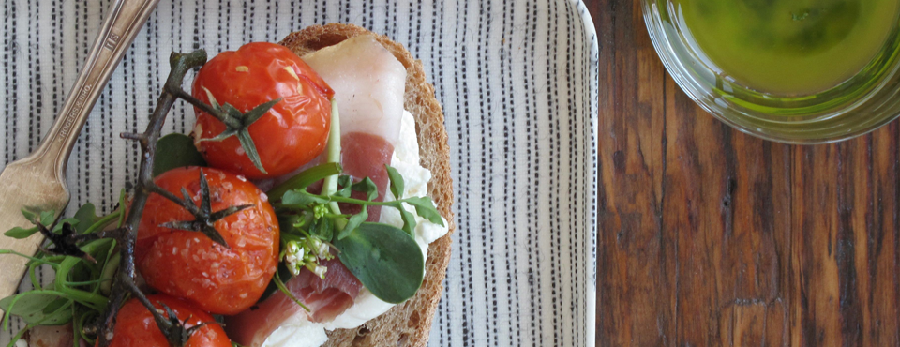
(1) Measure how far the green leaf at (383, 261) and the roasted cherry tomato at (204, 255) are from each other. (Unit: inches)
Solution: 1.7 in.
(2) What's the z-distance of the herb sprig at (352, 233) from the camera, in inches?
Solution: 8.0 in.
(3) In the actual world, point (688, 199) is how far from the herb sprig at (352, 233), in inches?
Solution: 4.4 in.
